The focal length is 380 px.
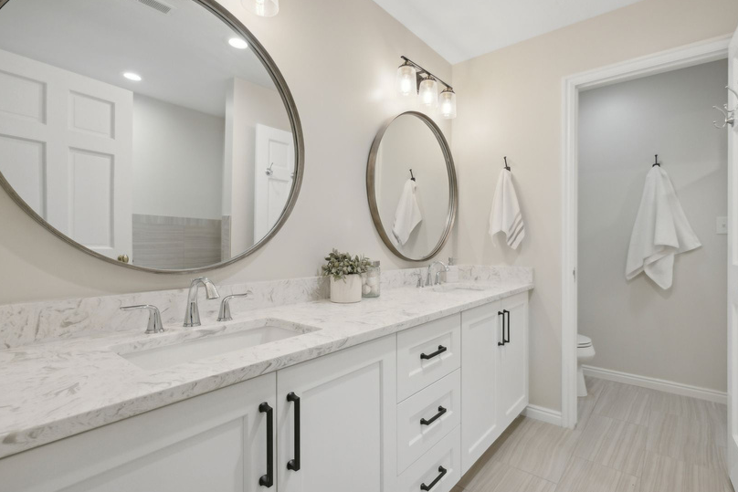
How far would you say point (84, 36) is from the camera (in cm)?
110

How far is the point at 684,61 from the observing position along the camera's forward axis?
75.2 inches

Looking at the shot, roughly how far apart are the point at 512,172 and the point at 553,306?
0.87 m

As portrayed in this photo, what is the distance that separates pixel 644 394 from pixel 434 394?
2.18m

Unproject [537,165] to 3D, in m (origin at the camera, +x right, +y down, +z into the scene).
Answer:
(1.04, -0.49, 2.31)

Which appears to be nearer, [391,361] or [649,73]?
[391,361]

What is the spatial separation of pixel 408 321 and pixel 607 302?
2.43 m

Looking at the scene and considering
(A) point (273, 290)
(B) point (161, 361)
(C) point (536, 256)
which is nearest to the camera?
(B) point (161, 361)

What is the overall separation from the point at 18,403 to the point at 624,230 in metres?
3.39

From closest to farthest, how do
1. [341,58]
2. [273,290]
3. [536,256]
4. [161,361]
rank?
[161,361]
[273,290]
[341,58]
[536,256]

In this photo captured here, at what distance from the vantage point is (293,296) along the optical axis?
1.61 metres

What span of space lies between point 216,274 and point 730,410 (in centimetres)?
226

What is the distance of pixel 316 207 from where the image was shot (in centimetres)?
174

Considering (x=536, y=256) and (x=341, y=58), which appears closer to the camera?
(x=341, y=58)

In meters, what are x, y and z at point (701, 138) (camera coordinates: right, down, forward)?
(2.30, -0.74, 2.54)

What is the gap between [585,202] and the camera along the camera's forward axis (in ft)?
9.96

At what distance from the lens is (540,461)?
186cm

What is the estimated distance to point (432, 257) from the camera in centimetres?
248

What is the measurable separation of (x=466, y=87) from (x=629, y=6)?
3.25 ft

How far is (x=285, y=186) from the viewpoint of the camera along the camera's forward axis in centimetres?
159

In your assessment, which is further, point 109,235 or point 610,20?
point 610,20

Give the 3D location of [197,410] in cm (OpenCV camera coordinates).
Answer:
(-33, 32, 76)

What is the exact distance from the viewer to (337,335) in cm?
104
